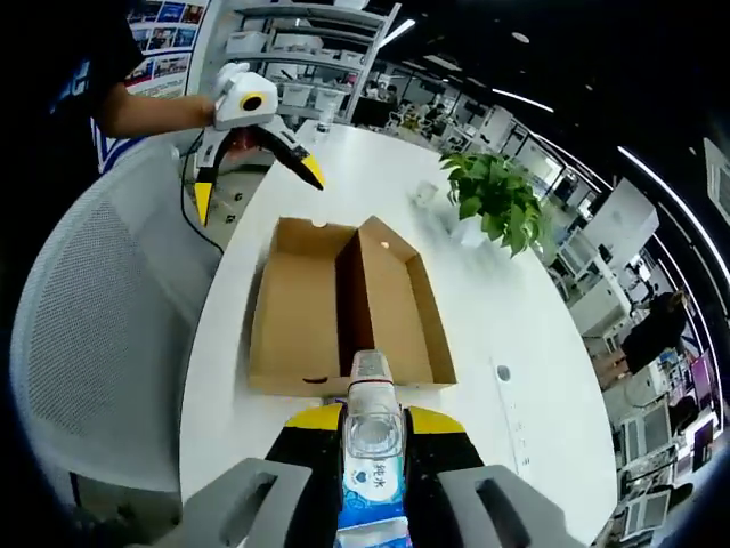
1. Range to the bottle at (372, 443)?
approx. 3.8 inches
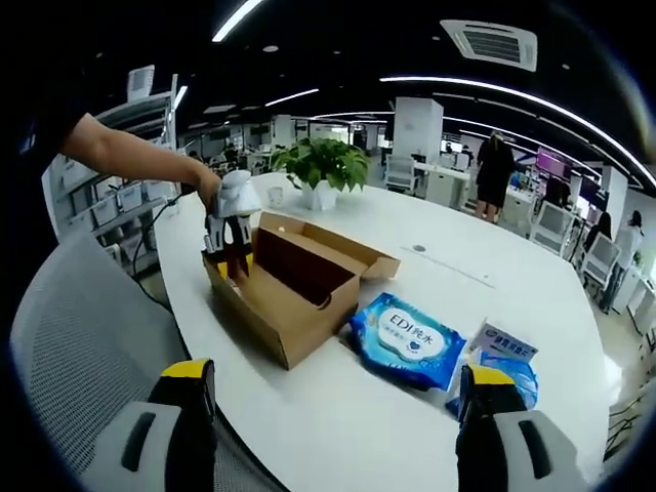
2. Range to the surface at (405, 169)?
approx. 120.9 inches
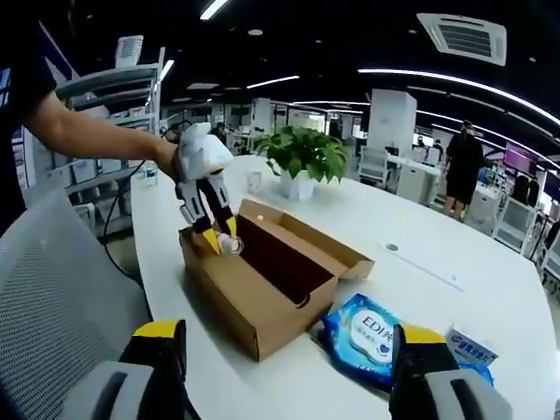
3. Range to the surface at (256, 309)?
approx. 13.4 inches
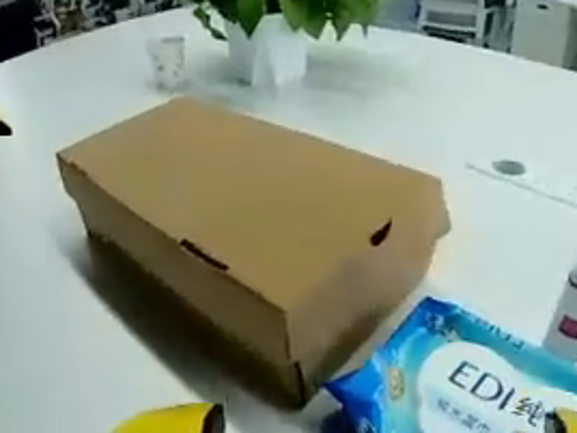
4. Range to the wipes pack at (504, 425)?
approx. 7.8 inches
